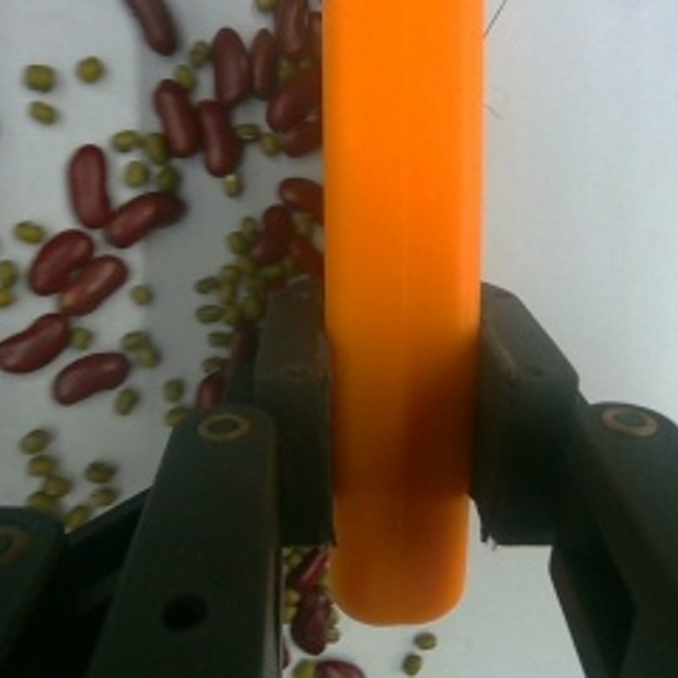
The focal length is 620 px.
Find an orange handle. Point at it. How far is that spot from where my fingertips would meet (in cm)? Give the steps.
Where the fingertips would meet: pixel (392, 374), depth ≈ 11.2 cm
Orange handle: pixel (399, 43), depth ≈ 6.9 cm
Forward = object depth − fingertip depth = 6.9 − 11.2 = -4.3 cm
Right of the fingertips ≈ -0.3 cm
Down from the fingertips ≈ -4.0 cm
Straight-line distance = √(forward² + right² + down²) = √((-4.3)² + (-0.3)² + (-4.0)²) = 5.9 cm
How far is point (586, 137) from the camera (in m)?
0.17
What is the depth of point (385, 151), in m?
0.07
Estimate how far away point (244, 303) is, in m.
0.14
